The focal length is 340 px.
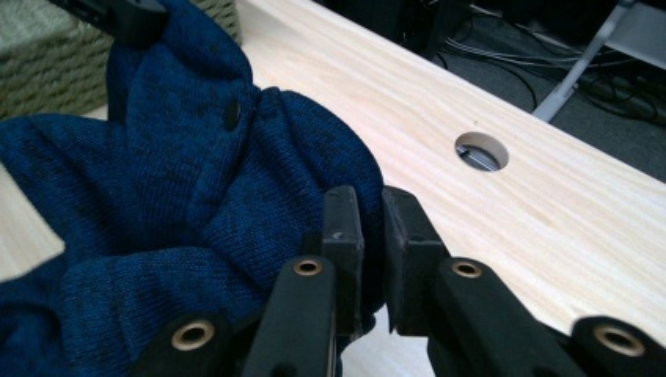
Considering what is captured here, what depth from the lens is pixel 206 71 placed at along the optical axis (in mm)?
136

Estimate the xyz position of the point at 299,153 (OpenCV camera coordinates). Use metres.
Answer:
(-0.011, -0.012, 0.112)

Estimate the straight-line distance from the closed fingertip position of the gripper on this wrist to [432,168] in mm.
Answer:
204

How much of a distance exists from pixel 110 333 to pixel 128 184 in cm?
6.0

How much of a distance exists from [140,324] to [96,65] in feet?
1.00

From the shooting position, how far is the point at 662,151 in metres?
1.30

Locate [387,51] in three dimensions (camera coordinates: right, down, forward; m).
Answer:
(0.065, -0.164, 0.406)

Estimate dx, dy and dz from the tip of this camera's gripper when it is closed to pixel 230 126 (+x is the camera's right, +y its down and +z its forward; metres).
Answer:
(-0.046, -0.029, 0.011)

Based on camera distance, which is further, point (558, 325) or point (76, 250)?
point (558, 325)

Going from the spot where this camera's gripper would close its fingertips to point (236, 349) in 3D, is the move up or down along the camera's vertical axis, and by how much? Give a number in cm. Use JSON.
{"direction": "down", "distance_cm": 2.2}

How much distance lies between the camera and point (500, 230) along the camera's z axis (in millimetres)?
265

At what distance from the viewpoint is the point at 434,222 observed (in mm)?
266

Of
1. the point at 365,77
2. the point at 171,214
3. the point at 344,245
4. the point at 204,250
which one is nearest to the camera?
the point at 344,245

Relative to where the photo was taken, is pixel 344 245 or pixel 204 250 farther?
pixel 204 250

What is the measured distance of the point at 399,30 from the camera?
1387 millimetres

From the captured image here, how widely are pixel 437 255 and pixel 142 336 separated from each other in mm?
77

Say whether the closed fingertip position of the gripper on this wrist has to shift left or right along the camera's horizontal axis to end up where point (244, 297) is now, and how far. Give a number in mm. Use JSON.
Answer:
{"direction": "left", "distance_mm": 34}

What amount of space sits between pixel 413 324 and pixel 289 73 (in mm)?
339

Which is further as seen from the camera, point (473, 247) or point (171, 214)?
point (473, 247)

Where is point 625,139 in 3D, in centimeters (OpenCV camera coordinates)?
(116.2, -19.5, 134.1)

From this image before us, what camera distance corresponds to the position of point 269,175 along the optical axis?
0.378 ft

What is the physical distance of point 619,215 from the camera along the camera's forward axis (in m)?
0.28

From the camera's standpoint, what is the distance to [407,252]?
0.07 m

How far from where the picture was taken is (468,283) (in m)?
0.06

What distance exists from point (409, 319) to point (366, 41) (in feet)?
1.31

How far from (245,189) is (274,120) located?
0.03 m

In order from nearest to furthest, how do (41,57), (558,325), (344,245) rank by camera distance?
(344,245) < (558,325) < (41,57)
